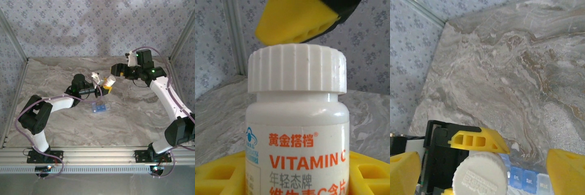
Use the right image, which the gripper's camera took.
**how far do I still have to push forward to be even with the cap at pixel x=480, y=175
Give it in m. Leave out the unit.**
0.012

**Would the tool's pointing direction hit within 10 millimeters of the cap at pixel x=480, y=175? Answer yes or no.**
no

